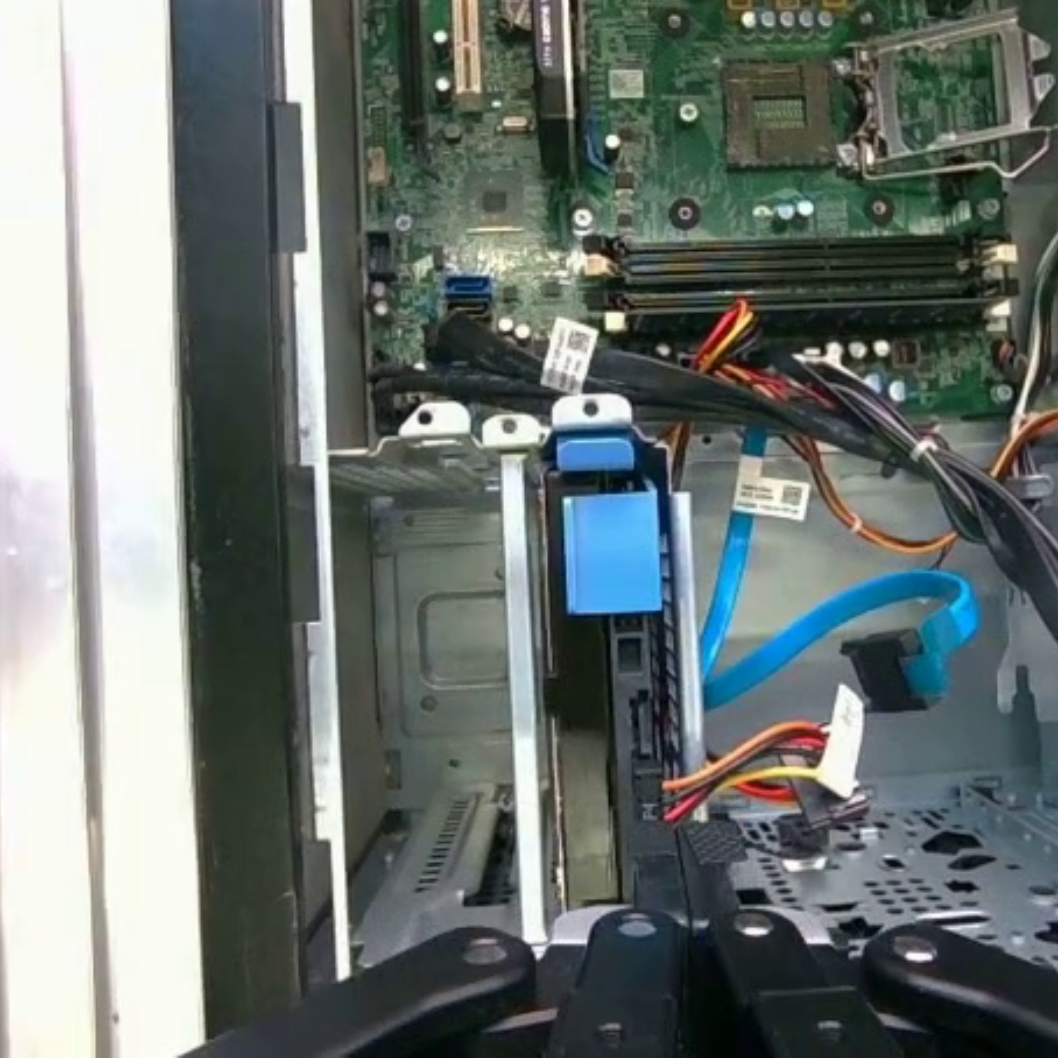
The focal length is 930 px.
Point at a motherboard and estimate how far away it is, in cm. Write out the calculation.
Location: (628, 136)
Endpoints: (364, 177), (1000, 177)
Size in pixels = 1000 - 364 = 636 px
Actual size: about 24.2 cm
Distance = focal length * actual size / size in pixels = 930 * 24.2 / 636 = 35.4 cm
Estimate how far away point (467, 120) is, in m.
0.347
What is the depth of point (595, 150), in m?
0.338
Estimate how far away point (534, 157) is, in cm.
34.8
